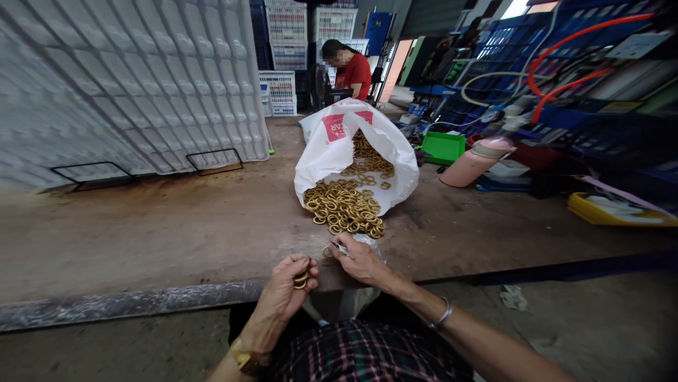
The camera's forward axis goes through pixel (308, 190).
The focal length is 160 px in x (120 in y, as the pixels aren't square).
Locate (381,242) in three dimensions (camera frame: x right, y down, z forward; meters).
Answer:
(0.166, 0.158, 0.376)

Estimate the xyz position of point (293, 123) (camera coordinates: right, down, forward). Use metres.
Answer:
(-0.093, -0.524, 0.977)

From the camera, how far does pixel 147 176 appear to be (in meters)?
0.566

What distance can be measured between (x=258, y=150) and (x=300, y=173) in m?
0.263

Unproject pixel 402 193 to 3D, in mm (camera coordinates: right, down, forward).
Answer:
(216, 10, 379)

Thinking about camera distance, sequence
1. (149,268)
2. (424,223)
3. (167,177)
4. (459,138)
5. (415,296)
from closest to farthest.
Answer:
1. (415,296)
2. (149,268)
3. (424,223)
4. (167,177)
5. (459,138)

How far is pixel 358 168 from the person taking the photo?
0.600m

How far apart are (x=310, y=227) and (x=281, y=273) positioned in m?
0.159

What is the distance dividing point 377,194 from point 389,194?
36 mm

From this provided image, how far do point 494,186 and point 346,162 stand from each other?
1.671 ft

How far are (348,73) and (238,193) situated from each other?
167.2 centimetres

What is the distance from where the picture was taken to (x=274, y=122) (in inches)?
39.02

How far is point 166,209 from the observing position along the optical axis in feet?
1.464

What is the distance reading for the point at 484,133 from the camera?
514mm

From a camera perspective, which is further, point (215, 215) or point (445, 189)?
point (445, 189)

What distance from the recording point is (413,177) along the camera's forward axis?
14.01 inches

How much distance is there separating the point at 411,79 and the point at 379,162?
493mm

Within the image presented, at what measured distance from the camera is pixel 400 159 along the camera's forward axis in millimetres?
376

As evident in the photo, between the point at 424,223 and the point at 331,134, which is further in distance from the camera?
the point at 331,134

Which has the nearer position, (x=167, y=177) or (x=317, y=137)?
(x=317, y=137)

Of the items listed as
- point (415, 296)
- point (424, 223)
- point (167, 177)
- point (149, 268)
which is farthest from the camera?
point (167, 177)

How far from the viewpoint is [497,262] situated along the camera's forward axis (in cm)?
34.0

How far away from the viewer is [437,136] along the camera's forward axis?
71.4 cm
